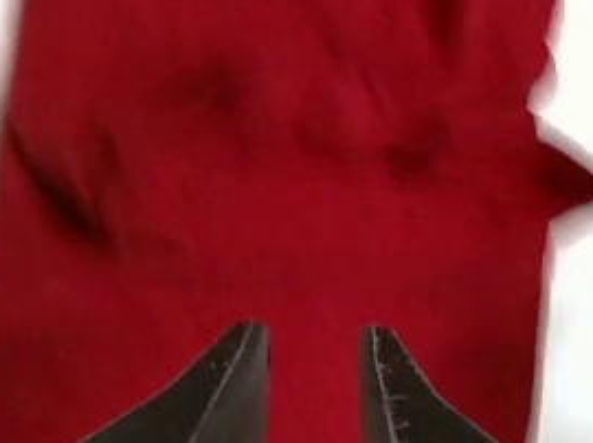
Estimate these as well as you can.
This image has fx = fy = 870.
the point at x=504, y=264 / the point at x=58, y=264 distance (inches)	8.4
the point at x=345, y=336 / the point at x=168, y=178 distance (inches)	4.0
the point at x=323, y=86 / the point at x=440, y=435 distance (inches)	8.8
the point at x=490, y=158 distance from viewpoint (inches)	14.6
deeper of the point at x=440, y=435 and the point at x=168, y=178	point at x=168, y=178
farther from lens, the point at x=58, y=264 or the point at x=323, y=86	point at x=323, y=86
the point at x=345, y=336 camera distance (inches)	12.9
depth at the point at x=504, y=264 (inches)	15.3
